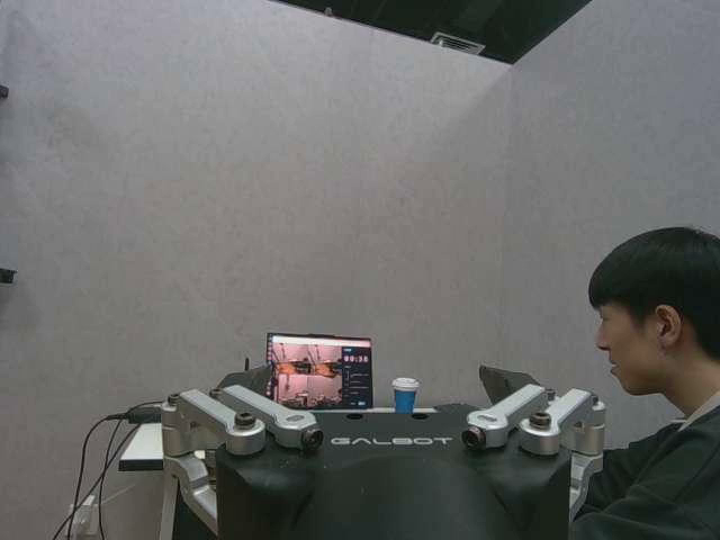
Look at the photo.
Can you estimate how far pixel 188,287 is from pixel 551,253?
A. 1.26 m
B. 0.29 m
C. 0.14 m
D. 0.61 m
A
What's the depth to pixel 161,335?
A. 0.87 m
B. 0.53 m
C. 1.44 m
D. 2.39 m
C
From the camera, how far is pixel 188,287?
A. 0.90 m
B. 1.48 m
B
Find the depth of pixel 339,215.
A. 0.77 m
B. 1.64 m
B
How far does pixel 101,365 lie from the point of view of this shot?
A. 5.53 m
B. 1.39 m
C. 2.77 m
B
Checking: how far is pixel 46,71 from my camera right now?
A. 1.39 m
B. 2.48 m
A
